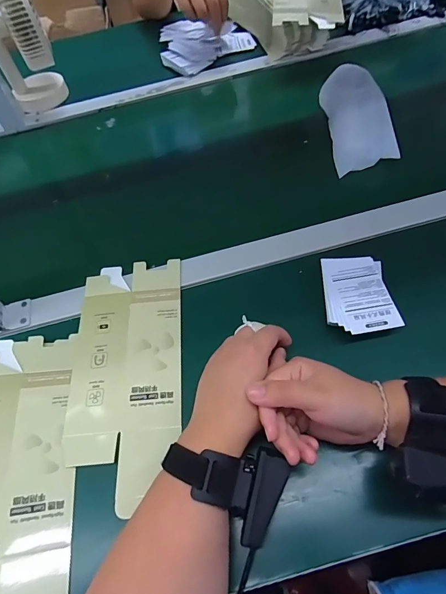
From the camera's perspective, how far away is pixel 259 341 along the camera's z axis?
0.33m

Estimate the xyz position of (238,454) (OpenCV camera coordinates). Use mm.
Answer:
(12, 123, 287)

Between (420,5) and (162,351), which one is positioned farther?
(420,5)

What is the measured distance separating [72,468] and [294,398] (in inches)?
8.91

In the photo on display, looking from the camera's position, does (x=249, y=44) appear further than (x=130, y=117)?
No

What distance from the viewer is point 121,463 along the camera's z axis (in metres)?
0.35

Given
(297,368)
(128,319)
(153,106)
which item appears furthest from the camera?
(153,106)

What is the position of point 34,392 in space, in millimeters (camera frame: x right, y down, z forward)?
(-197, 101, 388)

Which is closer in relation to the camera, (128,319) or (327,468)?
(327,468)

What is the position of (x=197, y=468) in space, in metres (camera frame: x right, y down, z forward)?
(-0.019, 0.127, 0.274)

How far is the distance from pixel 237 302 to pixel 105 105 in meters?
0.52

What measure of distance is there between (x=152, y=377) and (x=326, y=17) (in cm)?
65.2

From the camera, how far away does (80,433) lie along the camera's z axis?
1.207 ft

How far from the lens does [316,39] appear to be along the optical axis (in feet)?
2.36

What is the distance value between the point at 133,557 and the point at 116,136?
103.3cm

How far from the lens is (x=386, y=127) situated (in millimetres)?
500

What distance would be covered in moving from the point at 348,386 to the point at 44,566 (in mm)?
295

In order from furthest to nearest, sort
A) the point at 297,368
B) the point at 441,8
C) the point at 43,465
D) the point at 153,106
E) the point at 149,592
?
1. the point at 153,106
2. the point at 441,8
3. the point at 43,465
4. the point at 297,368
5. the point at 149,592

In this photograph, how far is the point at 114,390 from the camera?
15.24 inches

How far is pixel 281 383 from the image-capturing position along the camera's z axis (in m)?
0.29

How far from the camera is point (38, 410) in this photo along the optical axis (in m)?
0.38

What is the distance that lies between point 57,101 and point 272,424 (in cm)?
72.8

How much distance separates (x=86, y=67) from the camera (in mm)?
764
